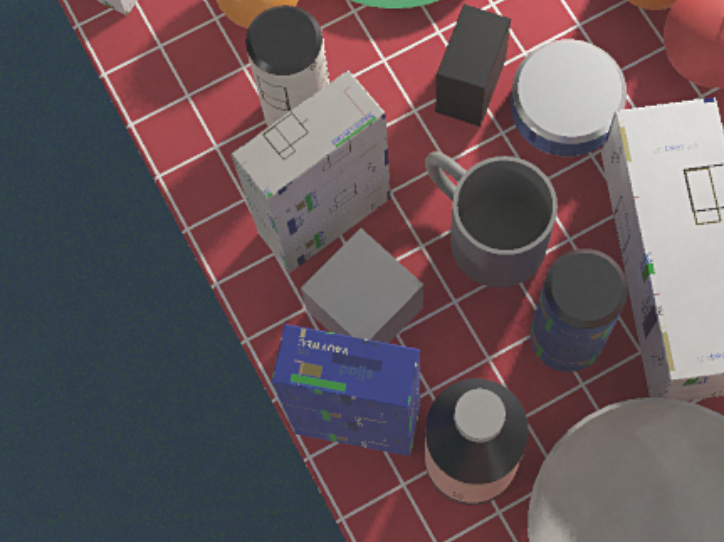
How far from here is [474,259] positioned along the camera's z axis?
100.5 cm

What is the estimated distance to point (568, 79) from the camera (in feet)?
3.473

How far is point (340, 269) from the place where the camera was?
0.996m

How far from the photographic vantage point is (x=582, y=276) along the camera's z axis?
91.2 cm

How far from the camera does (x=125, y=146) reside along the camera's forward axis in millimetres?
1998

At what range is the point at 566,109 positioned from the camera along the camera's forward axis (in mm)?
1052

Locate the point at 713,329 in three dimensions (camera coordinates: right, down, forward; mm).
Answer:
(234, 39, 951)

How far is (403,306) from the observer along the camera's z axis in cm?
99.1

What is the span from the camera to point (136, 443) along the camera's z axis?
6.154ft

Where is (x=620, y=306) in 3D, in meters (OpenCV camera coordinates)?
(0.164, 0.022, 0.907)

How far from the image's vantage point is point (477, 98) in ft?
3.405
